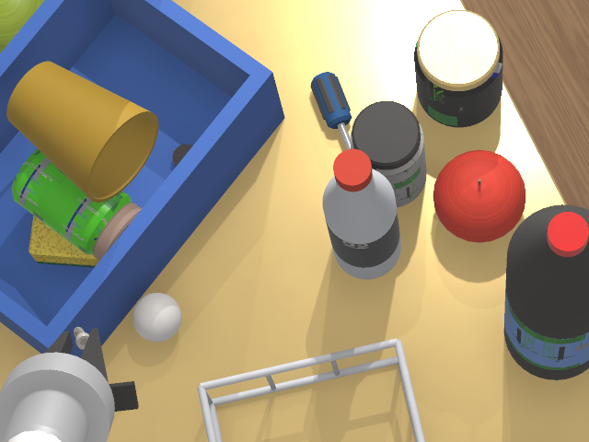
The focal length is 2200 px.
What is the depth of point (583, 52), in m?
2.74
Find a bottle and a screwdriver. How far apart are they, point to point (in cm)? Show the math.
Bottle: pixel (362, 217), depth: about 177.6 cm
Screwdriver: pixel (332, 103), depth: about 195.2 cm
Offset across the image: about 10.4 cm
Depth offset = 195.2 - 177.6 = 17.6 cm
Total distance = sqrt(offset across the image^2 + depth offset^2) = sqrt(10.4^2 + 17.6^2) = 20.4 cm
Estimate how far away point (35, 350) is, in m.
1.94
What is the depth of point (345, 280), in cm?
193.0
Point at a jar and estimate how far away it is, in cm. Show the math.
Location: (458, 68)
Edge pixels: (415, 68), (502, 68)
Size in pixels = 502 - 415 = 87 px
Physical size: about 7.4 cm
Distance from the camera = focal length * physical size / size in pixels = 2200 * 7.4 / 87 = 187.1 cm
